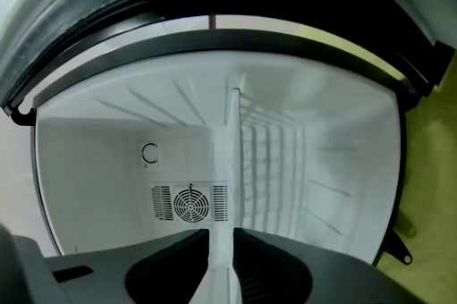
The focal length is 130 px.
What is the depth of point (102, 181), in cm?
19.2
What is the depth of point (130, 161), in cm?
26.3
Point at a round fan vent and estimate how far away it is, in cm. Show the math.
Position in the image: (190, 203)
Endpoints: (178, 193), (204, 219)
Apparent size = sqrt((204 - 178)**2 + (219 - 193)**2) = 37 px
True size ~ 8.4 cm
Distance from the camera = focal length * true size / apparent size = 130 * 8.4 / 37 = 29.5 cm
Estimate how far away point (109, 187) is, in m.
0.207
